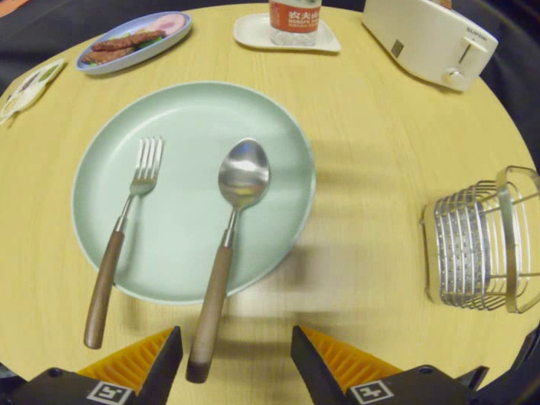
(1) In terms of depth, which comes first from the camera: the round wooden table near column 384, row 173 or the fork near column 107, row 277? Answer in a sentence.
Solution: Of the round wooden table near column 384, row 173 and the fork near column 107, row 277, nearest the camera position is the fork.
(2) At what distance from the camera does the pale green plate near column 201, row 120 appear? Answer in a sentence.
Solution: The pale green plate near column 201, row 120 is at a depth of 21.6 cm.
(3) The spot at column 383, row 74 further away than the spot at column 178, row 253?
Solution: yes
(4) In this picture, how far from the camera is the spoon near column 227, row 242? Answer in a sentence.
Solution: The image puts the spoon near column 227, row 242 at a depth of 16.0 cm.
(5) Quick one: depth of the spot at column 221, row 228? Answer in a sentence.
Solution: The spot at column 221, row 228 is at a depth of 18.2 cm.
